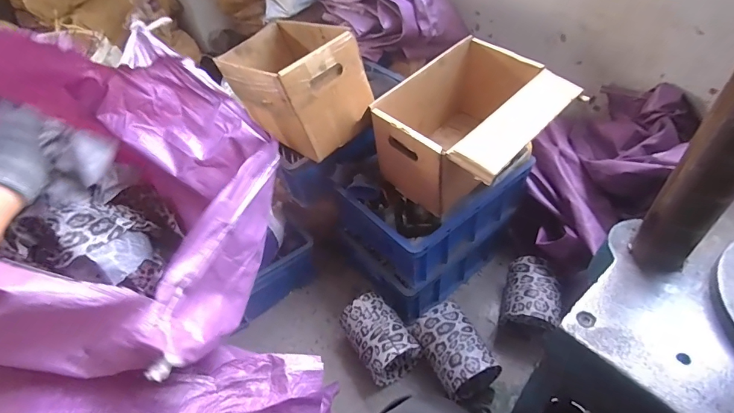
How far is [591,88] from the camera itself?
1080 millimetres

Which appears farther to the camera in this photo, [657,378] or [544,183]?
[544,183]

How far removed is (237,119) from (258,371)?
40.7 cm

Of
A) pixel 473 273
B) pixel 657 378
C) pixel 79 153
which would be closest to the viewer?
pixel 657 378

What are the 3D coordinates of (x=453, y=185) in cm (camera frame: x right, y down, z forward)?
(17.6, -4.2, 82.0)

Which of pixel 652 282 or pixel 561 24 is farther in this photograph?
pixel 561 24

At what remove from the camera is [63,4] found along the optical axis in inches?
61.46

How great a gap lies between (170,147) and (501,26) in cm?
101.1

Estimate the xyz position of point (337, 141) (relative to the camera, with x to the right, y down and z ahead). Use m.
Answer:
(-0.064, -0.139, 0.866)

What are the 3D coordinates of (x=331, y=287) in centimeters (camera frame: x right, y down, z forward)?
(-9.4, 21.3, 105.7)

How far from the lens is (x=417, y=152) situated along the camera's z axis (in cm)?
74.8

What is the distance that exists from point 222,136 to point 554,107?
589 mm

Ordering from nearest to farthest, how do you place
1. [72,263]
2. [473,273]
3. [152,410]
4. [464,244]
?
[152,410], [72,263], [464,244], [473,273]

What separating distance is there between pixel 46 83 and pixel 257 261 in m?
0.390

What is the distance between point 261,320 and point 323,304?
162mm

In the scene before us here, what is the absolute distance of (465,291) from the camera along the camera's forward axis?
1.046 m

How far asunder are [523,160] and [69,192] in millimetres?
865

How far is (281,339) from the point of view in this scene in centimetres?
100.0

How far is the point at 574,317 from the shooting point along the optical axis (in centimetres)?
50.3

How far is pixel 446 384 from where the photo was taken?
0.807 m

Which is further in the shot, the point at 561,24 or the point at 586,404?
the point at 561,24

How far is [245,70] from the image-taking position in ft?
2.675

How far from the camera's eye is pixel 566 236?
0.875 m
